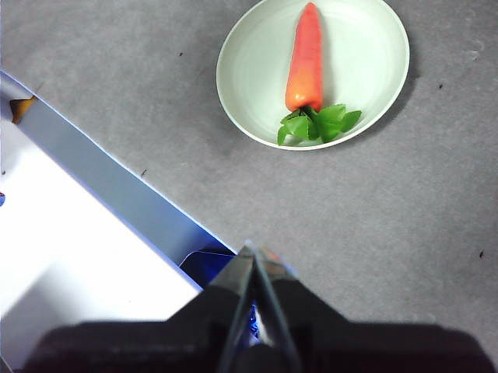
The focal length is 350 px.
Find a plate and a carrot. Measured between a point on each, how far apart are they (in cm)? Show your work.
Plate: at (366, 48), depth ≈ 38.0 cm
Carrot: at (305, 81), depth ≈ 34.9 cm
Offset across the image ≈ 8.3 cm
Depth offset = 38.0 − 34.9 = 3.1 cm
Straight-line distance = √(offset across the image² + depth offset²) = √(8.3² + 3.1²) = 8.9 cm
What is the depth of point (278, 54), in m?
0.41
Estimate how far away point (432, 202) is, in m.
0.32
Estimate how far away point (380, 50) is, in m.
0.37
